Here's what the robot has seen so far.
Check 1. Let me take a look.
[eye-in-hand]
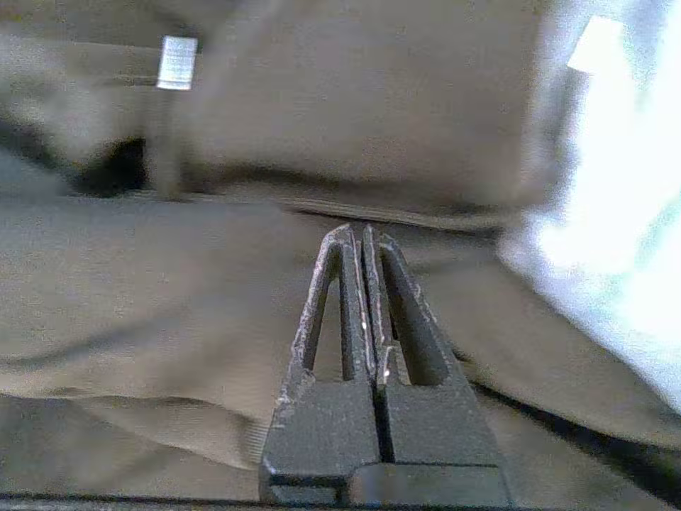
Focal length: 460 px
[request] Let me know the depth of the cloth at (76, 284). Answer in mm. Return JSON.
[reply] {"answer_mm": 142}
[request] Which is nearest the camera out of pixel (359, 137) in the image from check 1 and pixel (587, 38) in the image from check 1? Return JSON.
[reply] {"answer": "pixel (359, 137) in the image from check 1"}
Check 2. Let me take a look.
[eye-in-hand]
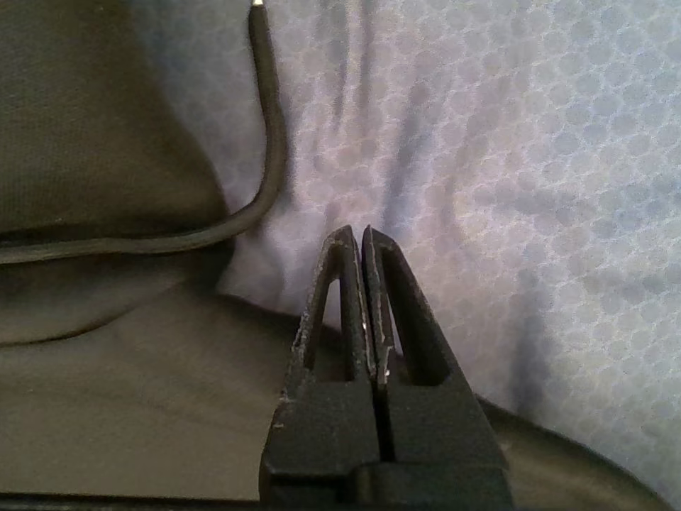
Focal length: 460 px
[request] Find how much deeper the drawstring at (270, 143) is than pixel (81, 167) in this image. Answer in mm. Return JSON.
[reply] {"answer_mm": 25}
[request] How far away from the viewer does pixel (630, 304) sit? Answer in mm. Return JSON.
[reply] {"answer_mm": 143}
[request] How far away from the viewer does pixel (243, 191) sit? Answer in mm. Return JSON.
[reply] {"answer_mm": 141}
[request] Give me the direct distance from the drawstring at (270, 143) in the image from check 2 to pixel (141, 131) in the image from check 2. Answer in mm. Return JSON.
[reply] {"answer_mm": 36}
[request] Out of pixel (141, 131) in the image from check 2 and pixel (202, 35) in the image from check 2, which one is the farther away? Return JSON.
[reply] {"answer": "pixel (202, 35) in the image from check 2"}
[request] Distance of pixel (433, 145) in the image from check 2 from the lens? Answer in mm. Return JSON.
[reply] {"answer_mm": 137}
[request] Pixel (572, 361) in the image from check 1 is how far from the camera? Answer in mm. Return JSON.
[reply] {"answer_mm": 151}
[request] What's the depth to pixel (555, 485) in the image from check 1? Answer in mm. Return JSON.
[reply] {"answer_mm": 150}
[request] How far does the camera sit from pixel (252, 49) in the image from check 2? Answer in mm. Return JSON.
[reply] {"answer_mm": 133}
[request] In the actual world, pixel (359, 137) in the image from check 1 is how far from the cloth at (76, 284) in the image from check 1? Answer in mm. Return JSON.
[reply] {"answer_mm": 103}
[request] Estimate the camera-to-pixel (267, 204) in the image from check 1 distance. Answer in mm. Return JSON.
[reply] {"answer_mm": 158}
